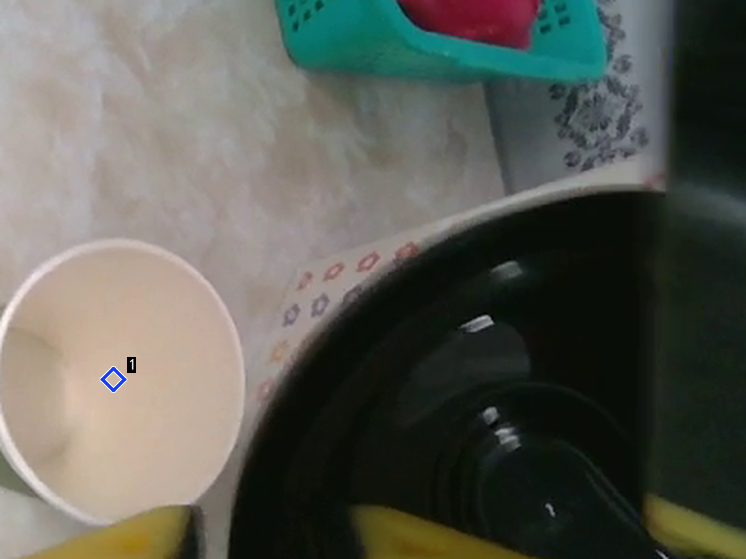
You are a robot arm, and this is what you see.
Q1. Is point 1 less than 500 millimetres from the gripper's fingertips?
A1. Yep.

